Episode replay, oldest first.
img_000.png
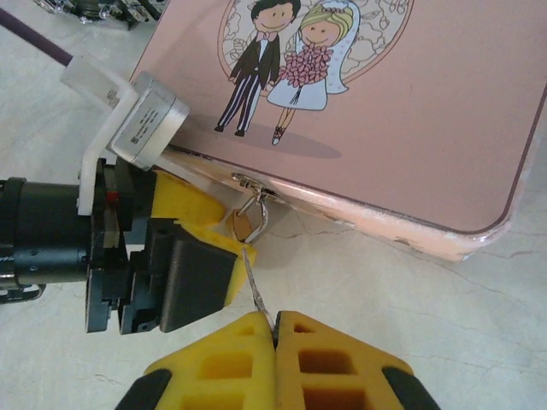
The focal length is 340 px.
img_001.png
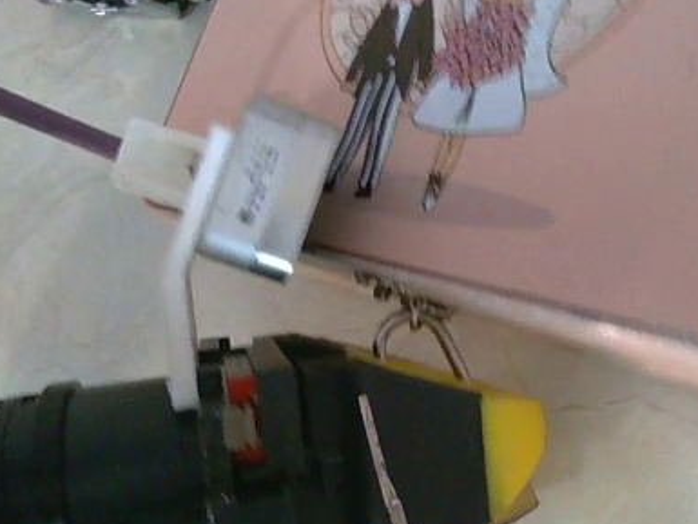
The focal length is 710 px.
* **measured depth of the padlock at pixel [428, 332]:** 10.9 inches
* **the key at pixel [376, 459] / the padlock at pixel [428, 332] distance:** 4.2 inches
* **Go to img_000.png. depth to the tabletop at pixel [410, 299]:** 8.2 inches
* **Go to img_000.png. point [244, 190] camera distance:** 10.1 inches
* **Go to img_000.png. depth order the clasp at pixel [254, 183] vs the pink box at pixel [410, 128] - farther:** the clasp
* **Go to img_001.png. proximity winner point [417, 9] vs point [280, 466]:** point [280, 466]
